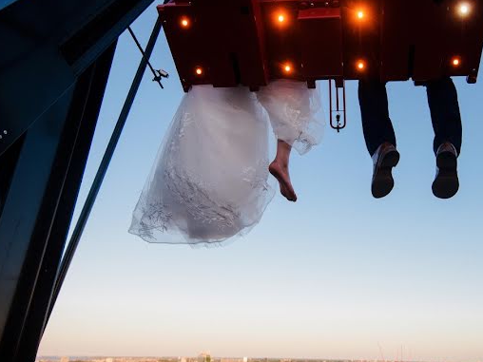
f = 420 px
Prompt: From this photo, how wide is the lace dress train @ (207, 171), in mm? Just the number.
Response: 824

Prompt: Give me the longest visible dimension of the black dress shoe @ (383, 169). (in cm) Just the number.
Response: 27.4

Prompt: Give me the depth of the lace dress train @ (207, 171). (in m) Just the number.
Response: 1.976

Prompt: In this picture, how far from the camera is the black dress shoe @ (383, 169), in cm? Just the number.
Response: 203.9

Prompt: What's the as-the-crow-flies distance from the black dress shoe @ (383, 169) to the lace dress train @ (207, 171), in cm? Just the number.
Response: 85.1

